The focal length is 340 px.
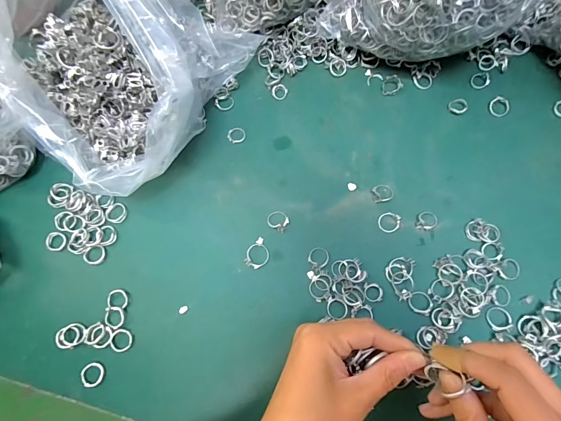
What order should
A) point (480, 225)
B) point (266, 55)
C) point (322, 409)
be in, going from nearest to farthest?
point (322, 409), point (480, 225), point (266, 55)

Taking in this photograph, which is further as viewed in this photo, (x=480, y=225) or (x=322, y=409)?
(x=480, y=225)

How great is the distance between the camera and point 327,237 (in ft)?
1.180

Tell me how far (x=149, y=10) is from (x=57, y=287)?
0.927 feet

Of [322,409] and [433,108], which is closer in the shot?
[322,409]

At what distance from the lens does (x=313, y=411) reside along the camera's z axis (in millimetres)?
196

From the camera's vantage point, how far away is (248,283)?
0.350m

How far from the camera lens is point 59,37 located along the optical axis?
309mm

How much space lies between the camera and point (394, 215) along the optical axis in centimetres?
36.2

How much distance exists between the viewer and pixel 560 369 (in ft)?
1.008

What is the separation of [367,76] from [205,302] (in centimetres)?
32.7

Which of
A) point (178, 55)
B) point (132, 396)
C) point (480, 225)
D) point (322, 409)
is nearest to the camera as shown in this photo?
point (322, 409)

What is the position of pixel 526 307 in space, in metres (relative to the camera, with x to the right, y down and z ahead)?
(0.236, 0.093, 0.327)

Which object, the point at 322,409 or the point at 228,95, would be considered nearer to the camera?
the point at 322,409

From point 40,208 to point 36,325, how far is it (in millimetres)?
125

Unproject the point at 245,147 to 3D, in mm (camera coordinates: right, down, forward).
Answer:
(-41, -74, 400)

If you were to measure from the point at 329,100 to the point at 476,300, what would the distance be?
269mm

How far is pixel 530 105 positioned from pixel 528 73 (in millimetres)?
46

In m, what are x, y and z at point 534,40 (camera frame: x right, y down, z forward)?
(0.311, -0.208, 0.417)

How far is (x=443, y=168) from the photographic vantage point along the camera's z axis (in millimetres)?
382

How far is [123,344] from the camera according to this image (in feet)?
1.093

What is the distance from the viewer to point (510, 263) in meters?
0.342

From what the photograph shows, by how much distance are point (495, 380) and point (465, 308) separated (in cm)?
14.7
